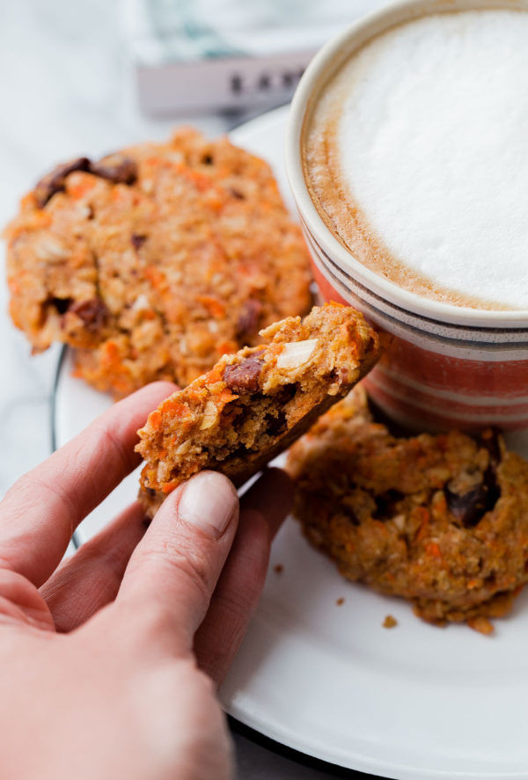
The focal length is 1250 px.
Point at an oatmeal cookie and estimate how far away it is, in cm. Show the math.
Position in the image: (256, 401)
Edge pixels: (142, 478), (367, 325)
Span in pixels = sqrt((367 - 142)^2 + (478 - 325)^2) = 272 px
True span ≈ 6.3 cm
Depth = focal length * true span / span in pixels = 1250 * 6.3 / 272 = 29.0 cm
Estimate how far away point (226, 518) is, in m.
0.29
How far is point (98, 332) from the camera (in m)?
0.36
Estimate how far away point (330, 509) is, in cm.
33.8
